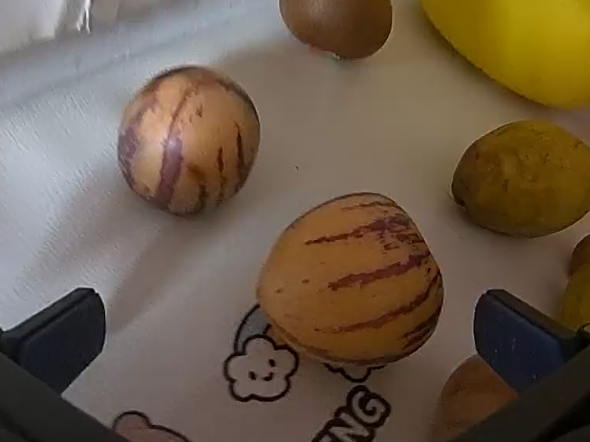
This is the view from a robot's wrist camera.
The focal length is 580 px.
Would you say the striped tan fruit located at (351, 277) is wider than 80 mm? True or false? -> false
distance from camera to the striped tan fruit located at (351, 277)? -> 151 mm
Along the viewing direction, how far away is the olive fruit located at (527, 177)? -> 231 mm
